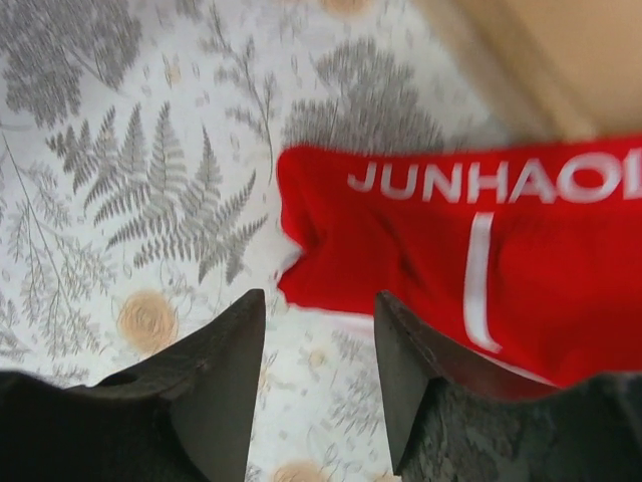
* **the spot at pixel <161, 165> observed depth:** 0.276 metres
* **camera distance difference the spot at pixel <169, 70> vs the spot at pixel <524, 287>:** 0.058 metres
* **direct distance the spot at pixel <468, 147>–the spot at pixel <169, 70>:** 0.190 metres
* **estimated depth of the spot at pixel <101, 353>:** 0.286 metres
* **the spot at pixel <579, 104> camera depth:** 0.239 metres
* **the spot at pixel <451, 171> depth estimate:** 0.238 metres
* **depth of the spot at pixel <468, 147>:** 0.252 metres
